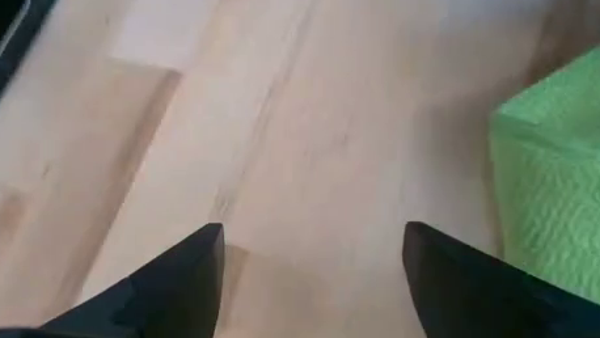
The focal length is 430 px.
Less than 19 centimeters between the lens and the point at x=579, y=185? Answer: yes
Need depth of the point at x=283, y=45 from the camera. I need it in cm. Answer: Maybe 16.5 centimeters.
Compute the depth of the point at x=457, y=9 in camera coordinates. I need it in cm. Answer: Approximately 15.2 centimeters.
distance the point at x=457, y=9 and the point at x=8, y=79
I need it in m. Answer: Approximately 0.201 meters.
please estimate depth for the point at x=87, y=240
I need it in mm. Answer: Close to 156 millimeters.
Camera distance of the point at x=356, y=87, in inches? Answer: About 5.9 inches from the camera.
